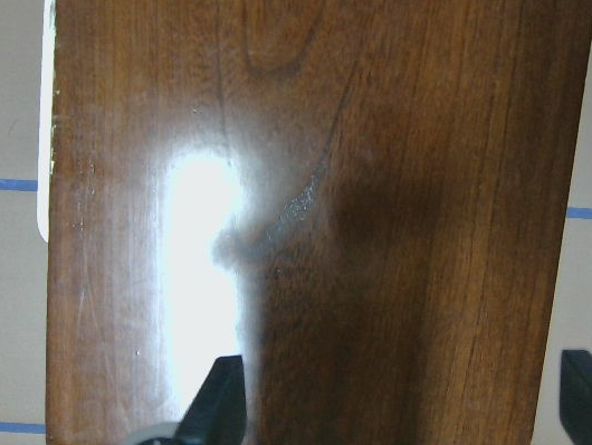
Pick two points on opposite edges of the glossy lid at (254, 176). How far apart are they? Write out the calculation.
Real size ≈ 25.5 cm
Edges: (51, 176), (570, 176)
Size in pixels = 570 - 51 = 519 px
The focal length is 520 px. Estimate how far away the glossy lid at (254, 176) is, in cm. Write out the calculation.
Distance = focal length * real size / size in pixels = 520 * 25.5 / 519 = 25.5 cm
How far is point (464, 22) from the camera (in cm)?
24.8
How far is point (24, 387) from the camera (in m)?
0.49
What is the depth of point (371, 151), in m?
0.25
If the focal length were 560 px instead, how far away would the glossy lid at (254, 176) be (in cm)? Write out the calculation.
Distance = focal length * real size / size in pixels = 560 * 25.5 / 519 = 27.5 cm
